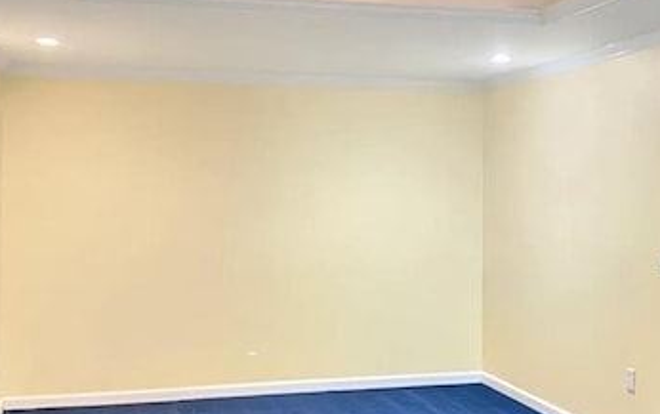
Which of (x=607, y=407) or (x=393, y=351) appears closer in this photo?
(x=607, y=407)

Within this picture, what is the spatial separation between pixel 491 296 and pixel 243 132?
7.29ft

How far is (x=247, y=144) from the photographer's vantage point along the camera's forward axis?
20.7ft

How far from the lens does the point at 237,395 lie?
628cm

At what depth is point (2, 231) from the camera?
232 inches

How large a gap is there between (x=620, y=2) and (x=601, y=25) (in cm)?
49

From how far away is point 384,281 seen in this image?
6.57 meters

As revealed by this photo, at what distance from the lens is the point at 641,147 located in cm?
460

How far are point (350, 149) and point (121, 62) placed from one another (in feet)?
5.78

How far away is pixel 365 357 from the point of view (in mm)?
6538

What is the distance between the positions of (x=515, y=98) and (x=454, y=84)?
2.04 ft

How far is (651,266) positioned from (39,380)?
13.2ft

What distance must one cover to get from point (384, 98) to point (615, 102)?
81.4 inches

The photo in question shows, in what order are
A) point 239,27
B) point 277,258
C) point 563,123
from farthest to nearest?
point 277,258, point 563,123, point 239,27

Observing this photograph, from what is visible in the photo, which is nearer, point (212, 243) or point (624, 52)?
point (624, 52)

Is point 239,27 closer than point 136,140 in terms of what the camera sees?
Yes

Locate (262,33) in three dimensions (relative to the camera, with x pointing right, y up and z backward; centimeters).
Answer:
(-35, 92, -462)

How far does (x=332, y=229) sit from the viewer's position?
21.3 ft

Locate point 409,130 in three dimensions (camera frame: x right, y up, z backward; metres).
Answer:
(0.60, 0.58, -6.57)

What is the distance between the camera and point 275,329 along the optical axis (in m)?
6.38

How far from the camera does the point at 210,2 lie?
157 inches

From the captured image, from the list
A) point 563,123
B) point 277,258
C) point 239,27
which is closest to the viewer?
point 239,27

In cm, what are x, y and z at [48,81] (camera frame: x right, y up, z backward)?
(-188, 84, -594)
